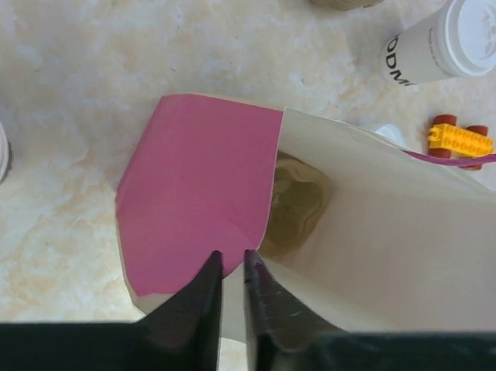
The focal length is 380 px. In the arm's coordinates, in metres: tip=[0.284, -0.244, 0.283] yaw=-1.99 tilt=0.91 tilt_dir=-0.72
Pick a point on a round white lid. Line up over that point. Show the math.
Round white lid: pixel (481, 19)
Where the gripper would land: (142, 223)
Error right in the image ~ 0.328 m
Error up in the image ~ 0.214 m
Image right, in the arm's axes = (cos(yaw), sin(yaw)) = (cos(-1.99), sin(-1.99)) = (-0.407, -0.913)
Image up, in the arm's axes = (-sin(yaw), cos(yaw)) = (0.913, -0.407)
Move = error right * image right + error up * image up = 0.328 * (-0.407, -0.913) + 0.214 * (0.913, -0.407) = (0.062, -0.387) m
Goal = tip + move = (0.284, -0.244) + (0.062, -0.387) = (0.346, -0.631) m
Distance to move = sqrt(0.062**2 + (-0.387)**2) = 0.392 m
Already lined up (within 0.02 m)? 0.392 >= 0.02, so no
